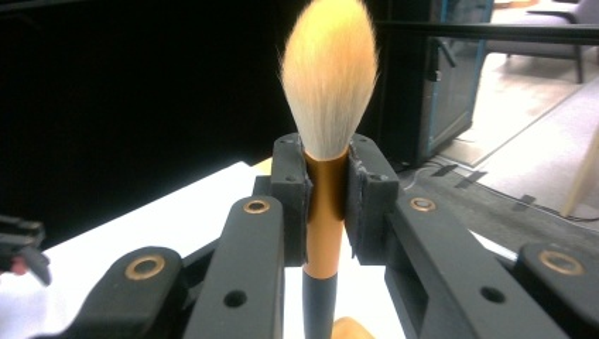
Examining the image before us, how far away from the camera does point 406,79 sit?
1.324m

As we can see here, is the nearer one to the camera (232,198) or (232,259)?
(232,259)

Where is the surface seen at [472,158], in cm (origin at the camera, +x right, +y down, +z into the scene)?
(96.6, -6.3, 169.3)

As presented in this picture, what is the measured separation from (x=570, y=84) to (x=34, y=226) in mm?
3163

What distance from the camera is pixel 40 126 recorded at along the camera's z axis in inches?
27.64

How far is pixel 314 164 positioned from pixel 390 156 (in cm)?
152.7

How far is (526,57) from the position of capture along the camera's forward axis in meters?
2.944

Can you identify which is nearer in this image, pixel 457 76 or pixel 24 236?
pixel 24 236

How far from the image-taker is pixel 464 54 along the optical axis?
164.2cm

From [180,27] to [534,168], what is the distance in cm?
173.0

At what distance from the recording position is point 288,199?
0.082 m

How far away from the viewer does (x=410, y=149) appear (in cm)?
150.7

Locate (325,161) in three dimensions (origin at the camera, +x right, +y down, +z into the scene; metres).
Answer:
(0.008, -0.003, 0.095)

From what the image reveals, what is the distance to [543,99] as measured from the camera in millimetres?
2172

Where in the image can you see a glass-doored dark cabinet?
[458, 78]

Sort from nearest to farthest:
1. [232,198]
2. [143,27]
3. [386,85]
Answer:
[232,198] → [143,27] → [386,85]

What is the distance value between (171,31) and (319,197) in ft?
2.942

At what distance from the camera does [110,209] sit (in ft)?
2.784
